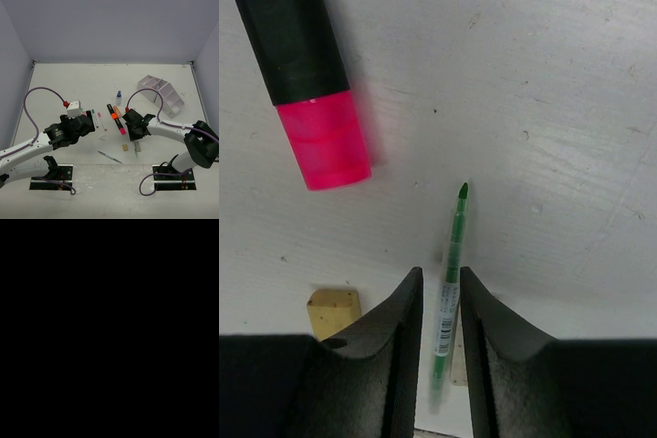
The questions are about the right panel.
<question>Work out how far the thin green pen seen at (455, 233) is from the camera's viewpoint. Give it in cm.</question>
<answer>15.4 cm</answer>
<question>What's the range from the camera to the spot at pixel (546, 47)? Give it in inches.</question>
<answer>4.7 in</answer>
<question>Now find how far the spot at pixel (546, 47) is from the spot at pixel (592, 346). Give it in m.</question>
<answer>0.112 m</answer>
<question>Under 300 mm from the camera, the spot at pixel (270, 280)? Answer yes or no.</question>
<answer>yes</answer>
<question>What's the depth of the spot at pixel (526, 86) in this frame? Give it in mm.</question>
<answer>125 mm</answer>
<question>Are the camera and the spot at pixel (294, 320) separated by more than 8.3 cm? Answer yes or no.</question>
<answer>yes</answer>
